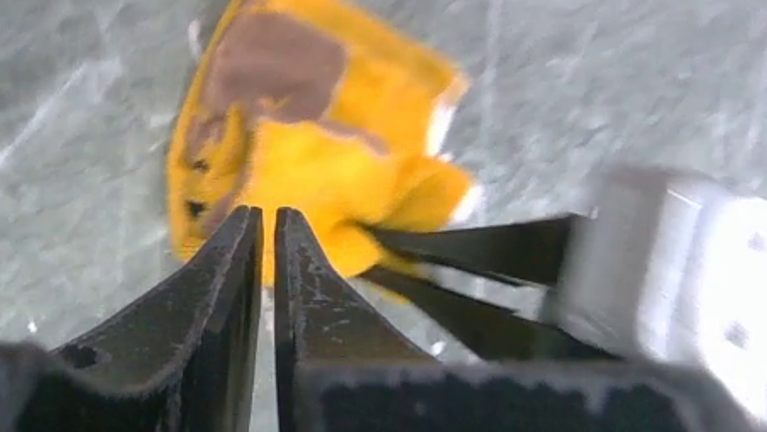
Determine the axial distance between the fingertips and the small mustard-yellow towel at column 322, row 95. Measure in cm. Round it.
12
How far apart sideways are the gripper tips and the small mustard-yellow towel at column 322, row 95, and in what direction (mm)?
15 to the right
